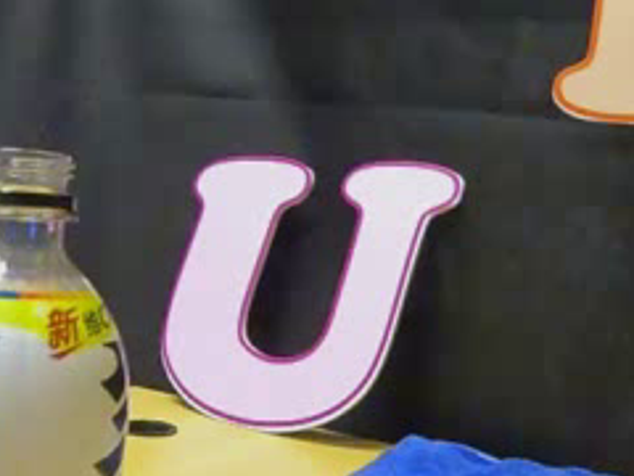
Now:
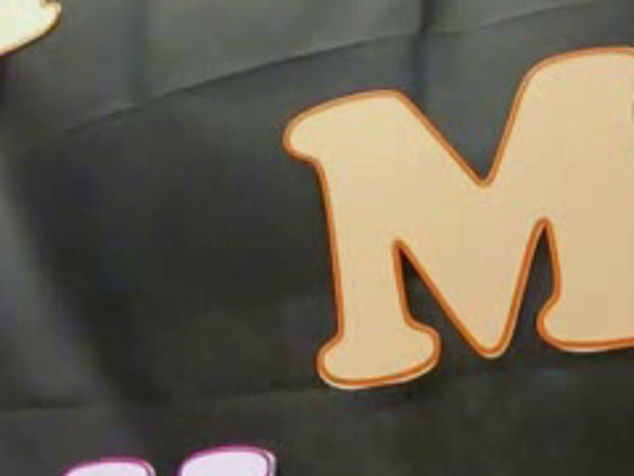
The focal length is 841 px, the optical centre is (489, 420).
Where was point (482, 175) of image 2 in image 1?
out of view
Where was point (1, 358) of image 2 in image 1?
[166, 43]
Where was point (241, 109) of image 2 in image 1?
out of view
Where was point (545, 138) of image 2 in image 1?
out of view
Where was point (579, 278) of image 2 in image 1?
out of view
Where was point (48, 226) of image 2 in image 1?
out of view
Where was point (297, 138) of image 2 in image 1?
out of view
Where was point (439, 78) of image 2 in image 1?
out of view
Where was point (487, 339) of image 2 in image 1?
out of view
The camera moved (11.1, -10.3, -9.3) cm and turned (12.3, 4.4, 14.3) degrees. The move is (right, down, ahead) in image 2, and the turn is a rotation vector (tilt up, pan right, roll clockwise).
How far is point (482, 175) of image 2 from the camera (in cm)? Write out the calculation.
Same point in image 1: out of view, so can't triangulate
Depth ~ 80.6 cm
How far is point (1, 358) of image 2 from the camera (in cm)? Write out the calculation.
Same point in image 1: (166, 43)
Lens distortion: too large to triangulate
Depth ~ 96.5 cm
